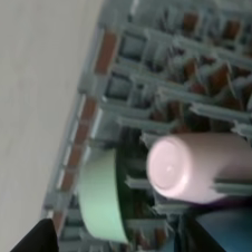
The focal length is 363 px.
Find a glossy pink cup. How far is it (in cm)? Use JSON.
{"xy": [195, 166], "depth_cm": 31.2}
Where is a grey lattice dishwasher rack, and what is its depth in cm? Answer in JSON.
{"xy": [203, 60], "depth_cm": 43.4}
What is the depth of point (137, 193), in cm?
42.4
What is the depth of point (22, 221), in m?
0.713
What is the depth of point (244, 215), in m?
0.295
